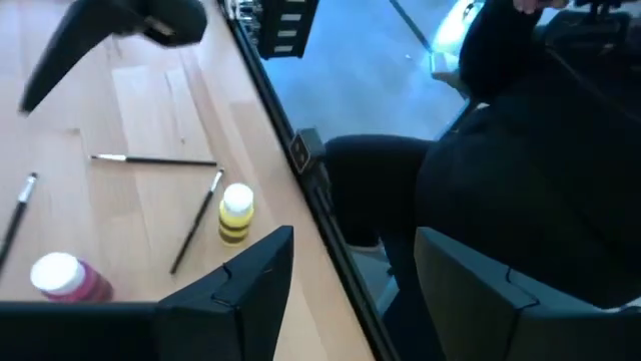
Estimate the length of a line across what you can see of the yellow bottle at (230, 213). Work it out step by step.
Physical size ≈ 3.2 cm
Edge pixels: (219, 213), (252, 215)
Apparent size = sqrt((252 - 219)^2 + (215 - 213)^2) = 33 px
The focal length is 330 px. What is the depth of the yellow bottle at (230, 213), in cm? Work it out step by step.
Depth = focal length * physical size / apparent size = 330 * 3.2 / 33 = 32.0 cm
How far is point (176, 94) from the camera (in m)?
0.461
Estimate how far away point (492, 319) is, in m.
0.065
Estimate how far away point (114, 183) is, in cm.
37.4
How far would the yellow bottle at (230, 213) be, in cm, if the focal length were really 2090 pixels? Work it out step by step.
Depth = focal length * physical size / apparent size = 2090 * 3.2 / 33 = 202.7 cm
